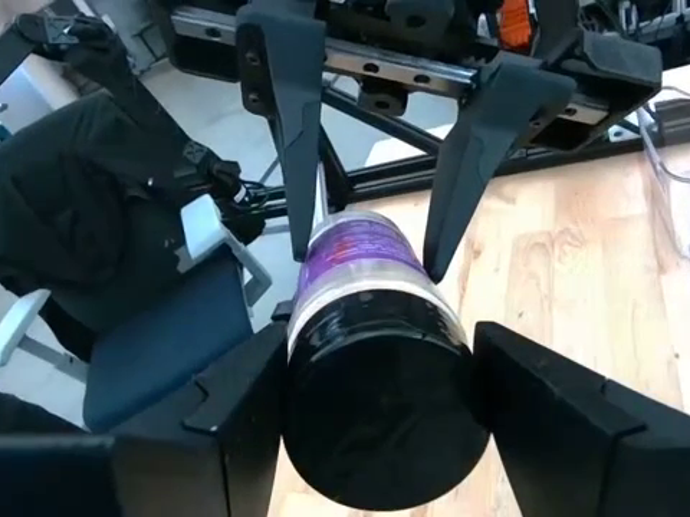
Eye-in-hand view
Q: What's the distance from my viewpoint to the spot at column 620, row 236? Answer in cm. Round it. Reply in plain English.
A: Seen from the camera, the spot at column 620, row 236 lies at a depth of 50 centimetres.
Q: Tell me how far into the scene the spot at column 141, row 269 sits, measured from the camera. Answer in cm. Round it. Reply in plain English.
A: From the viewpoint of this photo, the spot at column 141, row 269 is 137 centimetres away.
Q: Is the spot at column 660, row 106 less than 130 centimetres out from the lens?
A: Yes
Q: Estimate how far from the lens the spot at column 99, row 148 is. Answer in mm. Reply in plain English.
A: From the lens, the spot at column 99, row 148 is about 1210 millimetres away.
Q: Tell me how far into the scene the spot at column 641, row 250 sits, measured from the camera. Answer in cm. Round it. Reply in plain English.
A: From the viewpoint of this photo, the spot at column 641, row 250 is 48 centimetres away.
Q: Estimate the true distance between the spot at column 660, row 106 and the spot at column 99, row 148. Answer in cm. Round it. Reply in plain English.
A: As the crow flies, the spot at column 660, row 106 to the spot at column 99, row 148 is 122 centimetres.
